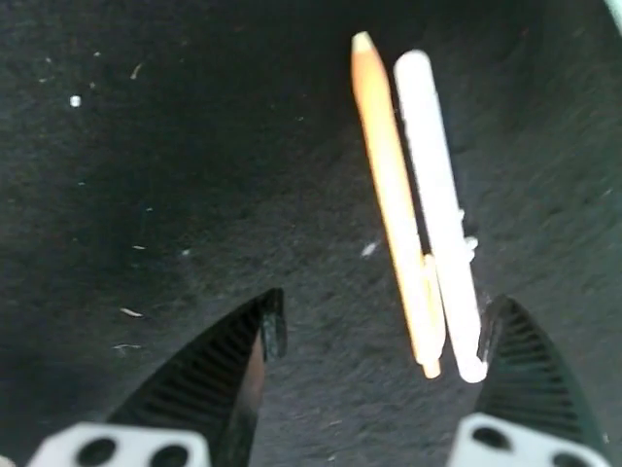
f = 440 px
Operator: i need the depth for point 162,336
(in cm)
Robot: 20.0 centimetres
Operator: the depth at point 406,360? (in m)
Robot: 0.226 metres
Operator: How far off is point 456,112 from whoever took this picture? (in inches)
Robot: 7.4 inches
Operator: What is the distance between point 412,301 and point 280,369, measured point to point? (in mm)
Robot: 72 millimetres
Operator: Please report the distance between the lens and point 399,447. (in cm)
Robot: 24.5 centimetres
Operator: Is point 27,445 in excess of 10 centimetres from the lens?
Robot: Yes
